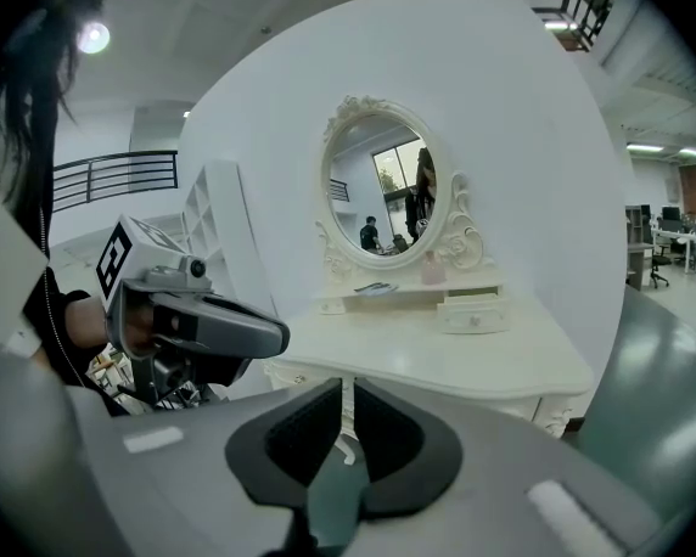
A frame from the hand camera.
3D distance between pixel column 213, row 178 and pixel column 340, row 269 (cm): 112.8
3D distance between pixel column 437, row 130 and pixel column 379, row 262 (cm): 51.4
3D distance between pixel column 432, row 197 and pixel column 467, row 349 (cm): 49.7
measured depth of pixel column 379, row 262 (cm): 71.7
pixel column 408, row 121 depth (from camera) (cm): 50.7
